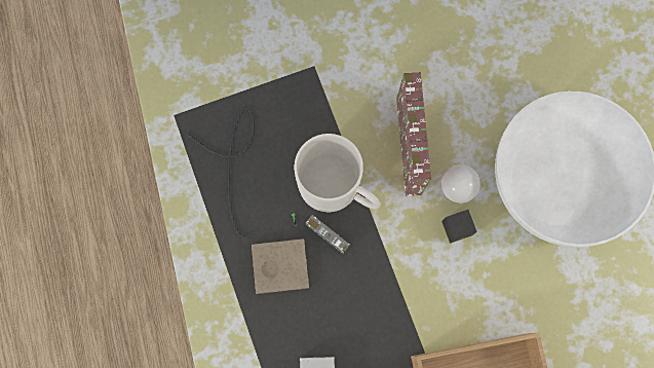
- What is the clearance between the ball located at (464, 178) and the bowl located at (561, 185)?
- 1 inch
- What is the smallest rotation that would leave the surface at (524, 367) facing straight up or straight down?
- 0°
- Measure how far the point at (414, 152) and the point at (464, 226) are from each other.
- 6 inches
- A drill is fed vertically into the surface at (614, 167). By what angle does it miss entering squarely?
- 44°
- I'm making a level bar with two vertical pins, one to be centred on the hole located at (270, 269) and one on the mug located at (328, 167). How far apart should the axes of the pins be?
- 6 inches
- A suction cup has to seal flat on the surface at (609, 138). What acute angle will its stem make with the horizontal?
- 39°
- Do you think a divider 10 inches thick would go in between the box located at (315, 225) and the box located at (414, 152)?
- no
